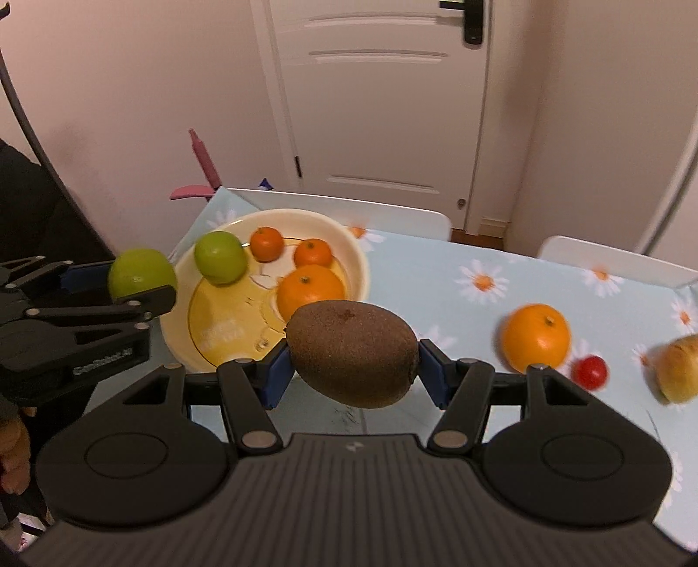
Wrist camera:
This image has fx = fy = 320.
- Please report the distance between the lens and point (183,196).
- 526 mm
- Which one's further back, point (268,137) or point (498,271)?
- point (268,137)
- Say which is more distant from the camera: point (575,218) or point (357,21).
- point (357,21)
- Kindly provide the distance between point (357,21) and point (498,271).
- 1000 mm
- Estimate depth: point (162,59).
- 616 mm
